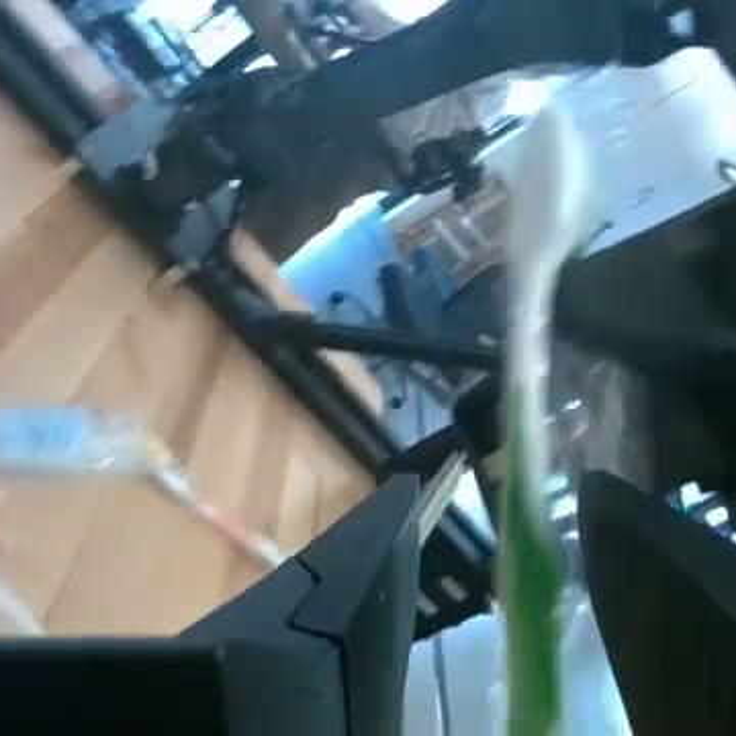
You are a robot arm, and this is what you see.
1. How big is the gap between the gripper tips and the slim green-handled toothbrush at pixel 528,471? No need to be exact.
roughly 5 millimetres
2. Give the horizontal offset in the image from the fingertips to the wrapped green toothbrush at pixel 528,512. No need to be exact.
Best guess: 3 millimetres right.
